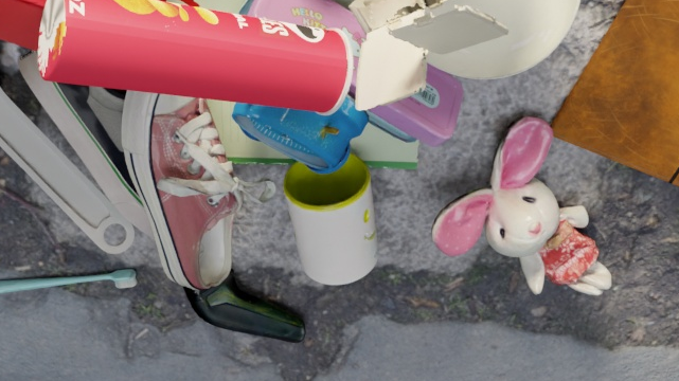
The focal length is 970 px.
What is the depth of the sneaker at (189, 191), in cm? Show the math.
Edges: (144, 92), (215, 287)
Real span across the line of sight: about 19.0 cm
Apparent span = sqrt((215 - 144)^2 + (287 - 92)^2) = 208 px
Depth = focal length * real span / apparent span = 970 * 19.0 / 208 = 88.6 cm
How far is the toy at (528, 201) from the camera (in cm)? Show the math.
Edges: (433, 240), (594, 240)
Real span across the line of sight: about 15.9 cm
Apparent span = 594 - 433 = 161 px
Depth = focal length * real span / apparent span = 970 * 15.9 / 161 = 95.8 cm
